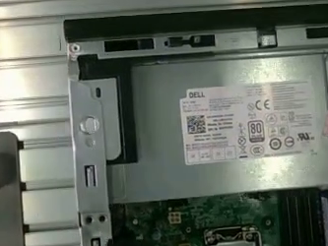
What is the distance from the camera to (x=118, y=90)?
0.207m

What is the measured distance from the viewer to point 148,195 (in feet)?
0.724

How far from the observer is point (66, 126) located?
0.365 meters

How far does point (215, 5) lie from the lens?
39.1 centimetres

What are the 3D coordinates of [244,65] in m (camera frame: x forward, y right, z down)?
(0.230, 0.045, -0.033)

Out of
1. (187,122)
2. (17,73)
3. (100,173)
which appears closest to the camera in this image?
(100,173)

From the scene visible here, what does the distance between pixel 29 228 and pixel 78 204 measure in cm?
18.7

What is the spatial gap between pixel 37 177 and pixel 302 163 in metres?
0.234

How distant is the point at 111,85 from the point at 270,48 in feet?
0.298

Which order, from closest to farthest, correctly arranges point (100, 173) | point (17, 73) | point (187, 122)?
1. point (100, 173)
2. point (187, 122)
3. point (17, 73)

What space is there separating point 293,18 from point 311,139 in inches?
2.73

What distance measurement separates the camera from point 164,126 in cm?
22.2

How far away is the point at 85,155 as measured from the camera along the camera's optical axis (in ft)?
0.661

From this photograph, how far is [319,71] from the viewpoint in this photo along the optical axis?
238mm

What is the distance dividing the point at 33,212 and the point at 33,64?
0.142 meters

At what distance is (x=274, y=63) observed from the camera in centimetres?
23.3

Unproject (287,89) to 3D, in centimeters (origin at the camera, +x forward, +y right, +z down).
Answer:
(23.5, 6.9, -2.0)

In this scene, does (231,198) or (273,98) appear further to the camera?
(231,198)

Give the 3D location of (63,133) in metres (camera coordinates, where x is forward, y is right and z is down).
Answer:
(0.364, -0.096, 0.010)

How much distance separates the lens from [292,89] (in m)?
0.236

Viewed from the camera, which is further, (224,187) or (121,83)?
(224,187)

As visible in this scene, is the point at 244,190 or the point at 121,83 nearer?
the point at 121,83

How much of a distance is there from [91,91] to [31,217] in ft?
0.683
